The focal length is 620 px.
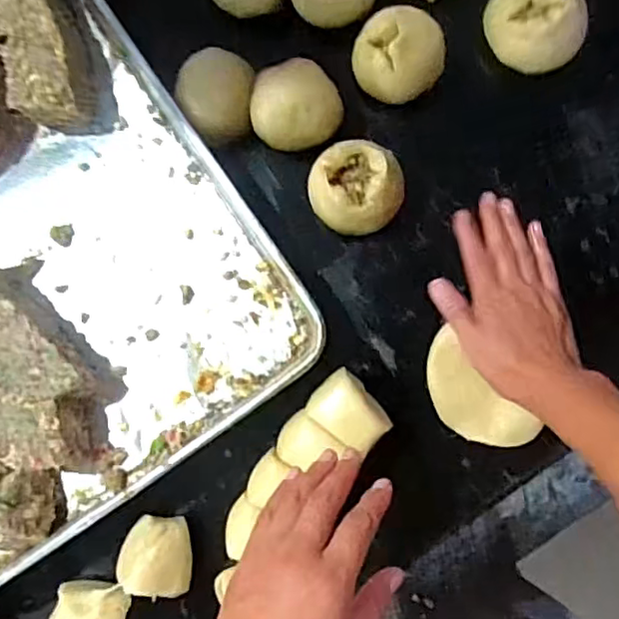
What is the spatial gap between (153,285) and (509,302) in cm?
30.2

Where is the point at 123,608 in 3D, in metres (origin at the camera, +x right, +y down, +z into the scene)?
(-0.149, 0.240, 0.494)

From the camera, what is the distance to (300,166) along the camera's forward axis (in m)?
0.55

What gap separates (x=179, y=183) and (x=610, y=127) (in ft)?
1.25

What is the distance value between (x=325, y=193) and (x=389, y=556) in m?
0.31

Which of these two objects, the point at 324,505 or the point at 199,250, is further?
the point at 199,250

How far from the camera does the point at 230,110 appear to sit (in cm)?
52.4

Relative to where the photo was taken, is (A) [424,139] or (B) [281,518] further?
(A) [424,139]

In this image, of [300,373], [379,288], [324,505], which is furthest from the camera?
[379,288]

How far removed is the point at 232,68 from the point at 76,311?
25.4 cm

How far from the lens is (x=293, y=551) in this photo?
348mm

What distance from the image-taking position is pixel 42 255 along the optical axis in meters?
0.56

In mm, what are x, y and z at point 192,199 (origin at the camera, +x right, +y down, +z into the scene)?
(-105, -99, 551)

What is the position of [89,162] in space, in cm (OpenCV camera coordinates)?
(-20.3, -13.6, 56.8)

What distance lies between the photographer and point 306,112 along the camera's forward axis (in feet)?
1.62

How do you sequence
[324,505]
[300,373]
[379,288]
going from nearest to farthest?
[324,505] → [300,373] → [379,288]

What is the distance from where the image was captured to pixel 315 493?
0.38 m

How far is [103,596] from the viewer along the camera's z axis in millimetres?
485

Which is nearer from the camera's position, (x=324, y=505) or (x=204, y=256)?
(x=324, y=505)

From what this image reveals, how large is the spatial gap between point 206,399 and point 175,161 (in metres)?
0.22

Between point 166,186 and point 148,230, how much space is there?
43 mm

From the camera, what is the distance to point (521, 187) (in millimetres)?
528

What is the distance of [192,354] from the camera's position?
53.4 cm
